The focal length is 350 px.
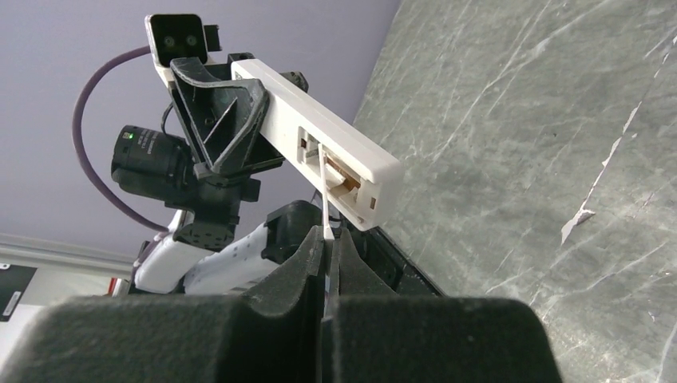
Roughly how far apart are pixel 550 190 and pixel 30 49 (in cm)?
75.6

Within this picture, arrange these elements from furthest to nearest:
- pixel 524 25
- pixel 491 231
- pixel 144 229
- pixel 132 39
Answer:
pixel 144 229 > pixel 132 39 > pixel 524 25 > pixel 491 231

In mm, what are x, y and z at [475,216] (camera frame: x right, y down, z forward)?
(133, 27, 352)

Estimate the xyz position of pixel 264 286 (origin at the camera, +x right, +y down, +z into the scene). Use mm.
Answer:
(-19, 23, 83)

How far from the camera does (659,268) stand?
0.209 m

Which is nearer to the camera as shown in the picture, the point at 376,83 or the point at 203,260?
the point at 203,260

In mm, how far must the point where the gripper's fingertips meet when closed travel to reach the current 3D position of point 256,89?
99

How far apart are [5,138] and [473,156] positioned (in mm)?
740

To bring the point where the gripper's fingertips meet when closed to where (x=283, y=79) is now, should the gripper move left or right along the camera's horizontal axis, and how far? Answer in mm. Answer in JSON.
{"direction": "left", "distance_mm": 32}

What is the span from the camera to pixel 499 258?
0.314 m

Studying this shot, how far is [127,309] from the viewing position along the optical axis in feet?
0.106

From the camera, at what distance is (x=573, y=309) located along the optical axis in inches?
9.68

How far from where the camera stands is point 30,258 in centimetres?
62.1

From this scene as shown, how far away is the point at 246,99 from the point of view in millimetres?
208

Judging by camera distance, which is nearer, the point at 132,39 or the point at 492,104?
the point at 492,104

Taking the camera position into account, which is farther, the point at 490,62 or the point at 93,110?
the point at 93,110

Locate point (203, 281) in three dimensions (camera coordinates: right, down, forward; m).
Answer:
(-0.204, 0.133, 0.501)

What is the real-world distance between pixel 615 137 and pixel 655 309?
120 mm

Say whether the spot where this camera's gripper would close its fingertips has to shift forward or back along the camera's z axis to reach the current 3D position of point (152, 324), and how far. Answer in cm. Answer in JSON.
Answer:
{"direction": "back", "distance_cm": 11.8}

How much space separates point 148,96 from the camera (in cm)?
62.0

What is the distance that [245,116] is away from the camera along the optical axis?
215mm

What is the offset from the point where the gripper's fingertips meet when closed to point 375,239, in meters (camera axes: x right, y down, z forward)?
(0.050, 0.053, 0.352)

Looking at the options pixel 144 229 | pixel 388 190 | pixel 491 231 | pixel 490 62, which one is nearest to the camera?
pixel 388 190

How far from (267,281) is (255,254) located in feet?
1.303

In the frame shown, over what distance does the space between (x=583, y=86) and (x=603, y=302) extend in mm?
171

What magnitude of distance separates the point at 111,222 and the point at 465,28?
27.60 inches

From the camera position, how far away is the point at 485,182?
1.157 ft
